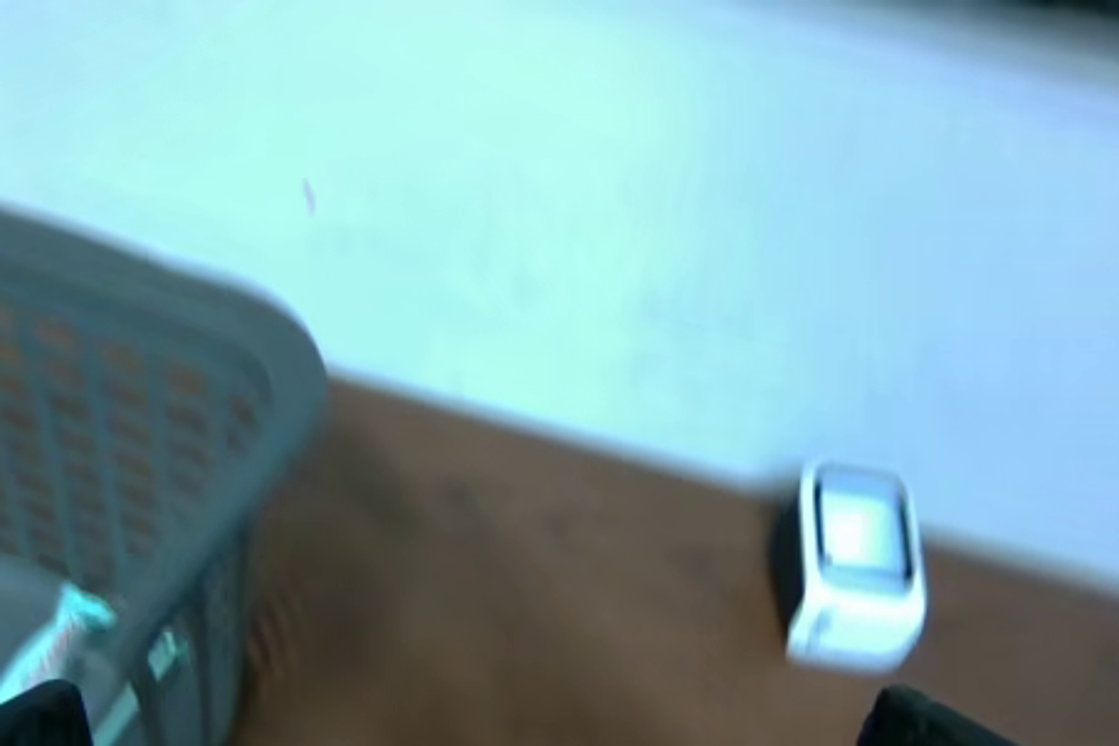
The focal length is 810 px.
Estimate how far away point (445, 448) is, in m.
0.682
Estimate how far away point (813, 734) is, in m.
0.536
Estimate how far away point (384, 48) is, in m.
0.538
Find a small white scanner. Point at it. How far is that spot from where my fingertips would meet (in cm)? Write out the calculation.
Where the fingertips would meet: at (463, 730), depth ≈ 9.5 cm
Small white scanner: at (846, 539), depth ≈ 57.2 cm
Ahead = object depth − fingertip depth = 57.2 − 9.5 = 47.7 cm
Right of the fingertips ≈ 26.9 cm
Down from the fingertips ≈ 3.3 cm
Total distance = √(ahead² + right² + down²) = √(47.7² + 26.9² + 3.3²) = 54.9 cm
